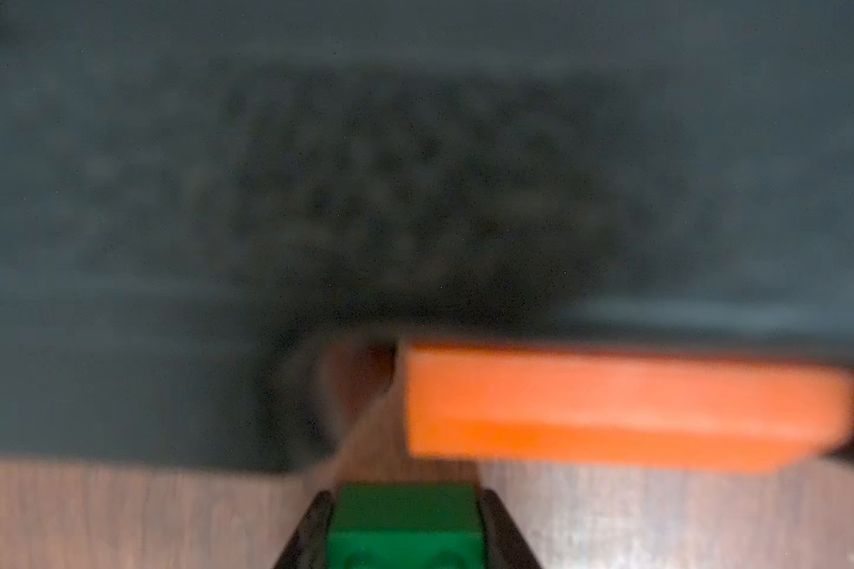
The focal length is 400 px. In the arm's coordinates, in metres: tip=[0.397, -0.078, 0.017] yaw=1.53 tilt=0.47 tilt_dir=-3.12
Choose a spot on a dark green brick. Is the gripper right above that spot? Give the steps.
Dark green brick: at (406, 563)
Spot straight below the gripper: (410, 502)
Offset right in the picture ~ -0.001 m
Offset up in the picture ~ -0.004 m
Picture right, in the arm's axes = (cos(yaw), sin(yaw)) = (cos(1.53), sin(1.53)) = (0.041, 0.999)
Picture up, in the arm's axes = (-sin(yaw), cos(yaw)) = (-0.999, 0.041)
Move = offset right * picture right + offset up * picture up = -0.001 * (0.041, 0.999) + (-0.004) * (-0.999, 0.041) = (0.004, -0.001) m
Target = tip + move = (0.397, -0.078) + (0.004, -0.001) = (0.401, -0.079) m
Length of the move = sqrt(0.004**2 + (-0.001)**2) = 0.004 m
Lined up (within 0.02 m)? 0.004 < 0.02, so yes
